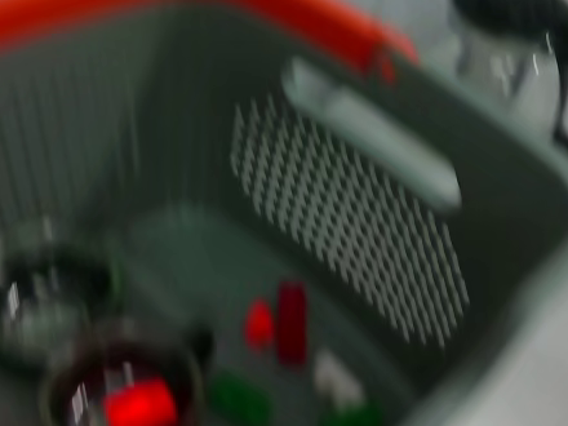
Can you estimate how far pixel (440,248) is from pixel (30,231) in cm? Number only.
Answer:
22.7
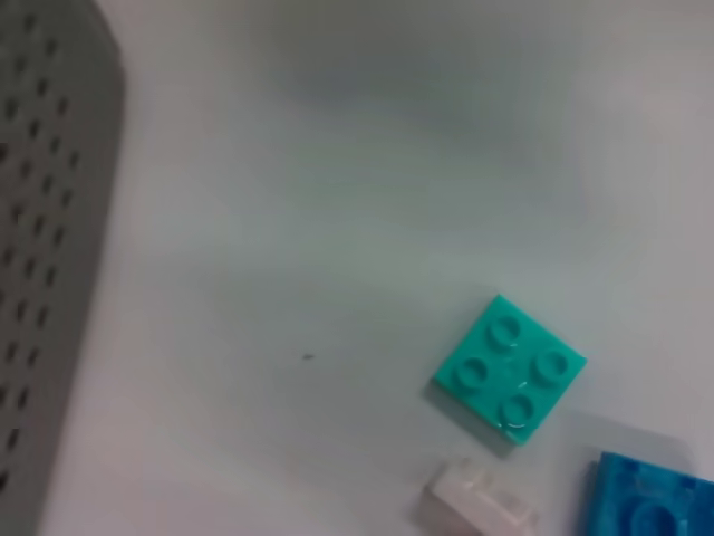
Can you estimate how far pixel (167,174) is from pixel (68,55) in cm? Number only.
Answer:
5.2
